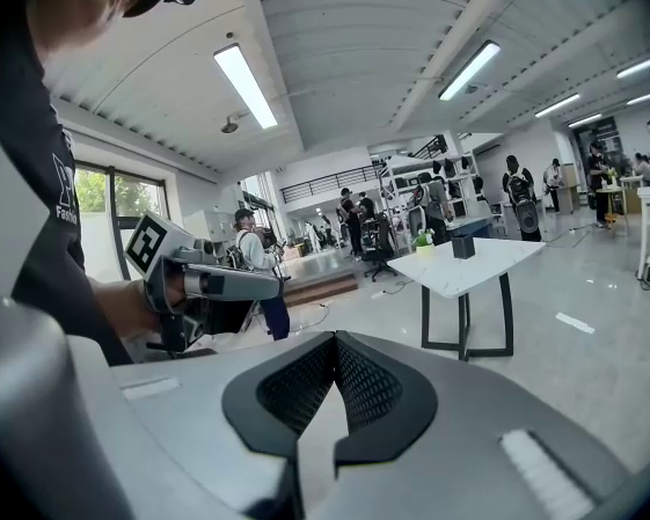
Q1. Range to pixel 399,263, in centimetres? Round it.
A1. Looks like 109 centimetres.

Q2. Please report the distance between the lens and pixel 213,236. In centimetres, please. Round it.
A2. Estimated at 227 centimetres.

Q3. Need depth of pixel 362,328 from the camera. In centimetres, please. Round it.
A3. Estimated at 176 centimetres.

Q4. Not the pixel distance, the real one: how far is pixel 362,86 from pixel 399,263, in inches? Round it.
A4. That's roughly 96 inches.

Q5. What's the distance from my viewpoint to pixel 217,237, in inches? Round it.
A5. The depth is 92 inches.

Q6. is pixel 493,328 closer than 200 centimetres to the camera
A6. yes

